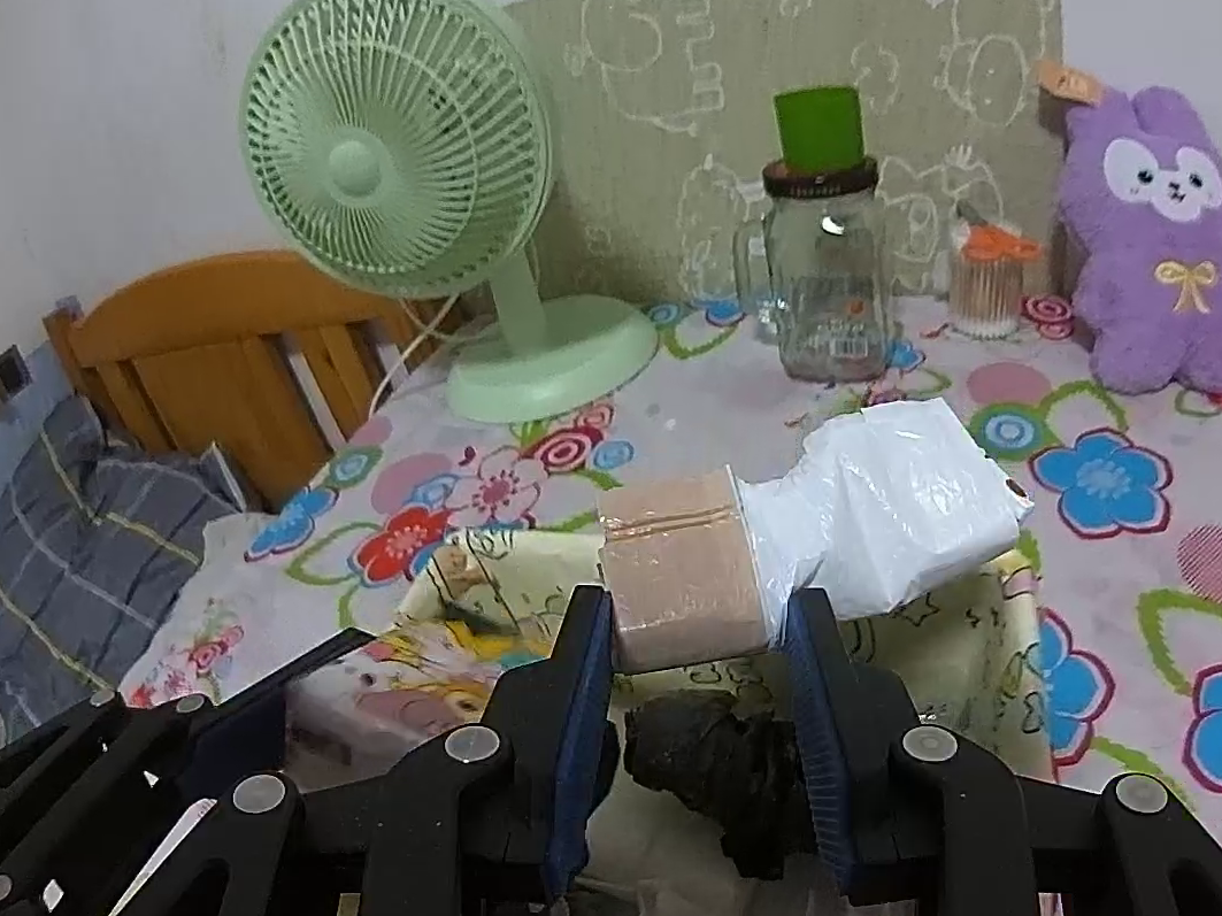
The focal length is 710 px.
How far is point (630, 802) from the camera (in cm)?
21.3
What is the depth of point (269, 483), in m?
0.90
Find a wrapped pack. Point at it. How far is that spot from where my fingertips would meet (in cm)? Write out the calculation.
Where the fingertips would meet: pixel (704, 626), depth ~ 12.9 cm
Wrapped pack: pixel (693, 582), depth ~ 12.0 cm
Ahead = object depth - fingertip depth = 12.0 - 12.9 = -0.9 cm
Right of the fingertips ~ -0.2 cm
Down from the fingertips ~ -1.1 cm
Distance = sqrt(ahead**2 + right**2 + down**2) = sqrt((-0.9)**2 + (-0.2)**2 + (-1.1)**2) = 1.4 cm
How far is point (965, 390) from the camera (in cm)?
43.2
